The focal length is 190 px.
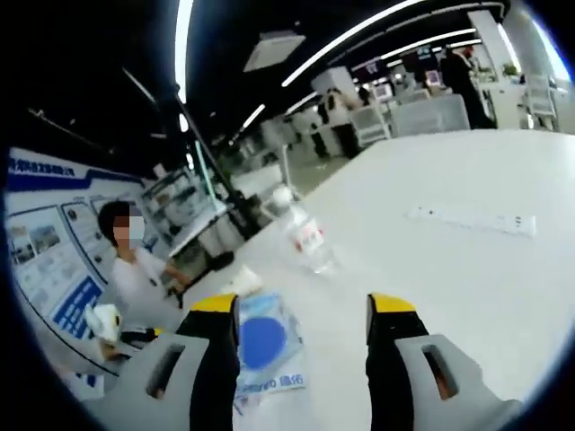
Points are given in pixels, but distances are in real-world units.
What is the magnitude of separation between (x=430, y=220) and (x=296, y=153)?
13.540ft

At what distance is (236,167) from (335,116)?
2.429 meters

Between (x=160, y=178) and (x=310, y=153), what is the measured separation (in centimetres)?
358.1

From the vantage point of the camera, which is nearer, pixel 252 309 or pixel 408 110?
pixel 252 309

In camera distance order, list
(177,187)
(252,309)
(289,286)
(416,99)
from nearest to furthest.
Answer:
(252,309)
(289,286)
(416,99)
(177,187)

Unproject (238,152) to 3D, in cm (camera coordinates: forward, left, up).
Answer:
(406.6, 134.7, 131.6)

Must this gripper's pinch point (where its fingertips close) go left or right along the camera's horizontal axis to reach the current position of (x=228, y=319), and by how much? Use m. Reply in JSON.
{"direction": "left", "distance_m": 0.043}

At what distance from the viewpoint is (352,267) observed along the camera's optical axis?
0.324 m

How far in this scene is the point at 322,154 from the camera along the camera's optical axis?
414.4 centimetres

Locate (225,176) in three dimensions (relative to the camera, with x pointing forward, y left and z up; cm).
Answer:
(72.5, 29.4, 13.5)

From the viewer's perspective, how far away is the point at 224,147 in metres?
3.939

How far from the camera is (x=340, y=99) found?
282.0 centimetres

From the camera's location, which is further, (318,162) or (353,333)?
(318,162)

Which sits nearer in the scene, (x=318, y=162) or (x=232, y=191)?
(x=232, y=191)

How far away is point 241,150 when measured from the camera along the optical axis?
407.8cm

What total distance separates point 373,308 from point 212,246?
186.9 centimetres

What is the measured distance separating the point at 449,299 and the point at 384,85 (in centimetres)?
344.6

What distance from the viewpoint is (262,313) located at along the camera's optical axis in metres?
0.295

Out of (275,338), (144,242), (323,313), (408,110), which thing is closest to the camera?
(275,338)

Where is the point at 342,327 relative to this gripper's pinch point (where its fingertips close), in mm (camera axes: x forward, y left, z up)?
(101, -53, -113)

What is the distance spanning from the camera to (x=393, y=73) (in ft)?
7.474

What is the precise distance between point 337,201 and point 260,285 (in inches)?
13.33

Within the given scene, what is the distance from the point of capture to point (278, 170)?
6.692 ft

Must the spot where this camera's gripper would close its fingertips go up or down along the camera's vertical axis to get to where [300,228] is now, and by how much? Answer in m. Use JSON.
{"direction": "up", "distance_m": 0.025}

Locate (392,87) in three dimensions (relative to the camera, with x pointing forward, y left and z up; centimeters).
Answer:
(245.9, -161.7, 209.1)

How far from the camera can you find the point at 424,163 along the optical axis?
1.604 ft

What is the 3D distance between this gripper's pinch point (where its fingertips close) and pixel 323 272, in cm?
23.5
